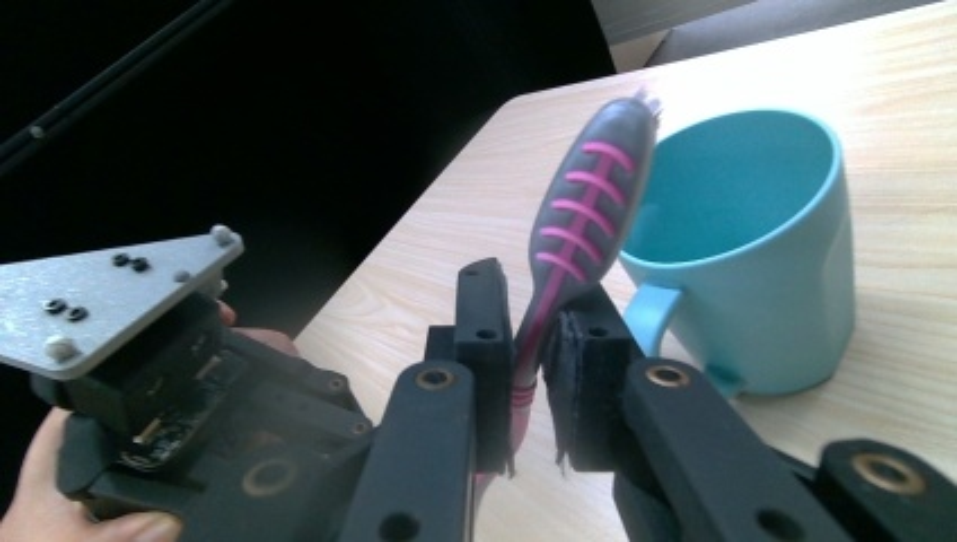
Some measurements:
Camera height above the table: 22.3 centimeters
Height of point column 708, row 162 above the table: 8.1 centimeters
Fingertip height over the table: 15.4 centimeters
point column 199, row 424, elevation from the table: 15.6 centimeters
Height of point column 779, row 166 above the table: 7.4 centimeters
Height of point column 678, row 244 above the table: 5.0 centimeters
